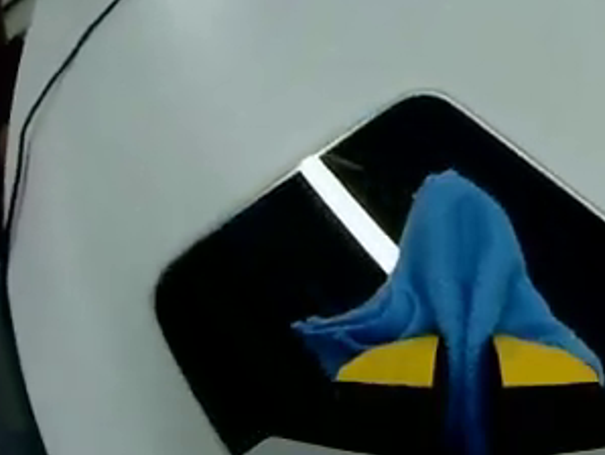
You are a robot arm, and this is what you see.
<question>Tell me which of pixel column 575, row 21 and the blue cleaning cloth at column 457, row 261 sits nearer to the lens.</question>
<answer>Looks like the blue cleaning cloth at column 457, row 261.</answer>
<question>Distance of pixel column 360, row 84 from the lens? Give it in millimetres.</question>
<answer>Estimated at 199 mm.</answer>
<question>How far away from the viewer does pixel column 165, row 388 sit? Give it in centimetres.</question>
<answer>It's about 15.7 cm away.</answer>
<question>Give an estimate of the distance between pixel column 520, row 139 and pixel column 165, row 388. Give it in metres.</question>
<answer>Around 0.177 m, point to point.</answer>
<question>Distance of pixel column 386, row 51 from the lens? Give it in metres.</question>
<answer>Looks like 0.205 m.</answer>
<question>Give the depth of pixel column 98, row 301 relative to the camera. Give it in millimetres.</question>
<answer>Close to 186 mm.</answer>
